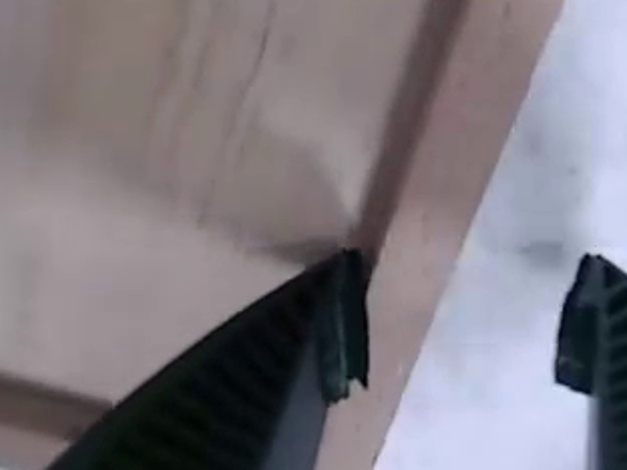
<question>I want to know how far the surface at [79, 137] is from the camera. (Unit: cm) No need to be exact. Digits only.</question>
<answer>13</answer>
<question>Does the surface at [372, 260] appear closer to the camera than the surface at [272, 424] in this picture?</question>
<answer>No</answer>
<question>The surface at [475, 145] is how far from the camera (cm)? No need to be exact. Digits only.</question>
<answer>12</answer>
<question>How far is the surface at [625, 344] from me, looking through this camera (cm)? No need to be exact. Digits only.</question>
<answer>11</answer>
<question>Tell me the distance between the surface at [455, 47] and the surface at [79, 137]. (Unit: cm) No need to be exact. Digits only.</question>
<answer>5</answer>
<question>What distance separates the surface at [372, 260] from the surface at [563, 207] (cm)? No need to be exact. Digits only.</question>
<answer>3</answer>
<question>How far off is the surface at [563, 207] from whoever took this picture (cm)? No need to be exact. Digits only.</question>
<answer>12</answer>
<question>depth of the surface at [455, 47]
(Unit: cm) No need to be exact. Digits only.</question>
<answer>11</answer>
